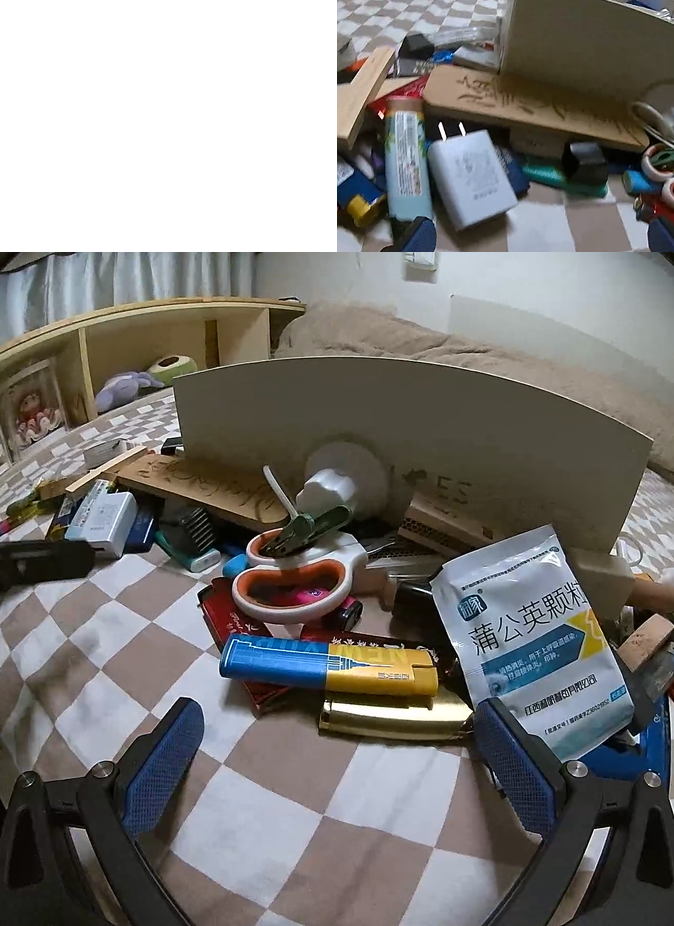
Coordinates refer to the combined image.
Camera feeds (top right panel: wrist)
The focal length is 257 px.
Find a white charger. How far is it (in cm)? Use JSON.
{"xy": [472, 176], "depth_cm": 12.7}
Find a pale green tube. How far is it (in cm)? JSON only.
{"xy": [405, 159], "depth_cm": 12.1}
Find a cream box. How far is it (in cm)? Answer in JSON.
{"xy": [618, 47], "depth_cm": 16.8}
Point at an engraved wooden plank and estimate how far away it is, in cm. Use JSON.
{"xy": [534, 105], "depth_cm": 16.9}
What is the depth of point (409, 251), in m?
0.082
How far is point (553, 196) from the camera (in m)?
0.167
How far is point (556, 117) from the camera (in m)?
0.170
